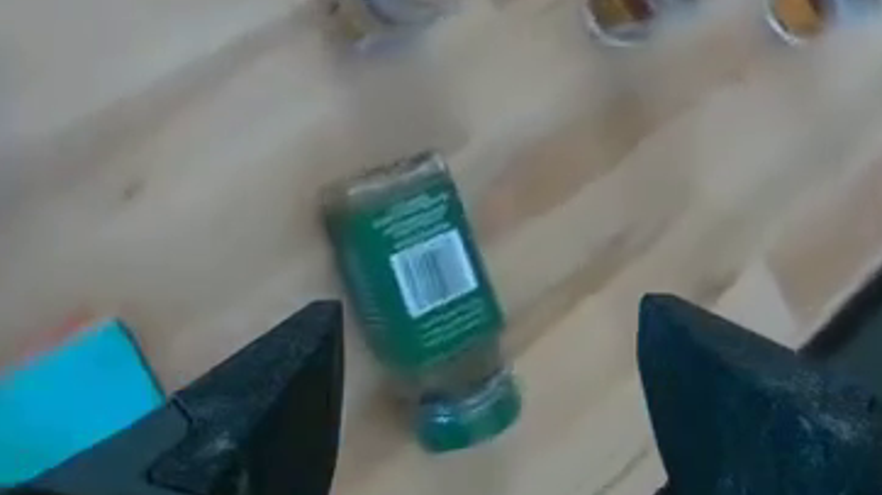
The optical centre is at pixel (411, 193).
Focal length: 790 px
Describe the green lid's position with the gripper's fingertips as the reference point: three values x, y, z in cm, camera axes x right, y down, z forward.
(0.8, 6.8, 18.5)

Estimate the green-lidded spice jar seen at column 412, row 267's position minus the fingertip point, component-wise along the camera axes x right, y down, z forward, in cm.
(-0.9, 0.8, 17.6)

